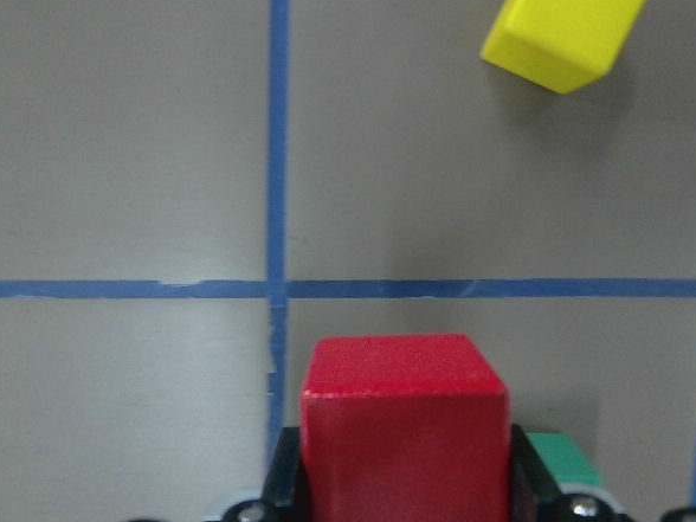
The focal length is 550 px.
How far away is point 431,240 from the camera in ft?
0.96

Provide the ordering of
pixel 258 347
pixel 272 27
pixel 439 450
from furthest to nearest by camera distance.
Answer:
pixel 258 347
pixel 272 27
pixel 439 450

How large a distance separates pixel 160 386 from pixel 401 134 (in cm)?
19.1

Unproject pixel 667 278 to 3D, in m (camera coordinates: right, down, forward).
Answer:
(0.172, 0.010, 0.293)

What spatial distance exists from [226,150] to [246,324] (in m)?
0.09

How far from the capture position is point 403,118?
28.7 cm

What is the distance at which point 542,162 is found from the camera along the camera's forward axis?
288 mm

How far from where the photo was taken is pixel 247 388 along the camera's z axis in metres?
0.31

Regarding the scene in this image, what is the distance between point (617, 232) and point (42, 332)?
12.48 inches

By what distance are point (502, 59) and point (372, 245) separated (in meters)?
0.11

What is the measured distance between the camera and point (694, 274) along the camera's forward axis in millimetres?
293

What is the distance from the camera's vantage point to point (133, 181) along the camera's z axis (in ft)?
0.96

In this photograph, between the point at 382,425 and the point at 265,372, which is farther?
the point at 265,372

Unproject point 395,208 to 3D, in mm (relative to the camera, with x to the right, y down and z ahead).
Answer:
(26, -28, 292)

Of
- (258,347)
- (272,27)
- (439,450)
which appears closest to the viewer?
(439,450)

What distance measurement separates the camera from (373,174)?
291mm

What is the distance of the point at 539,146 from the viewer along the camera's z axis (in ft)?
0.94

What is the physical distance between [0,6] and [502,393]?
311 mm

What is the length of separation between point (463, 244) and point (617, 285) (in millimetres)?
86

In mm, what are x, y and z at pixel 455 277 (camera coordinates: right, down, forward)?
(58, 9, 296)

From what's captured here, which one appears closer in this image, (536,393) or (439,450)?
(439,450)

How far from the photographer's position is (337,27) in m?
0.28

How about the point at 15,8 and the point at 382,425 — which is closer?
the point at 382,425
